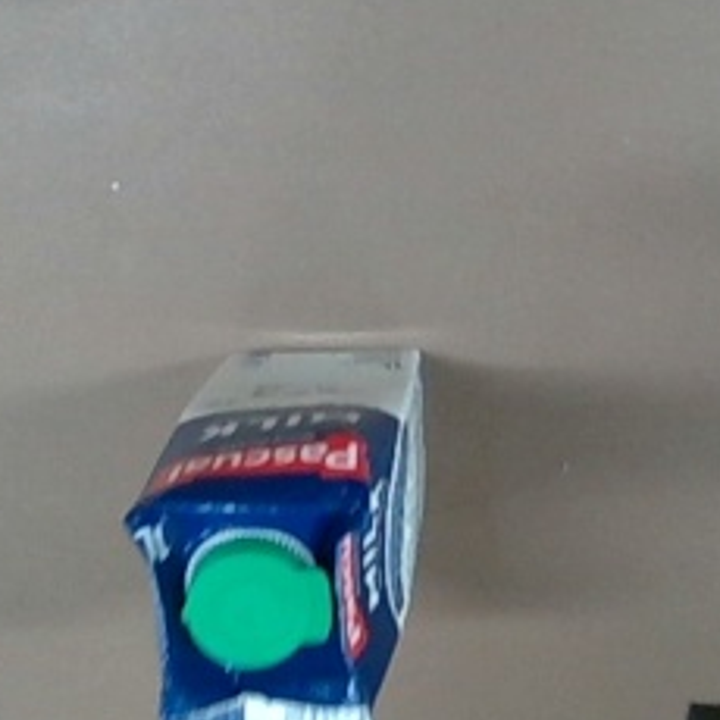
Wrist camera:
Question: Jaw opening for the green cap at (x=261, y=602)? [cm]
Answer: 3.5

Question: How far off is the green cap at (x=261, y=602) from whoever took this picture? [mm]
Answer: 294

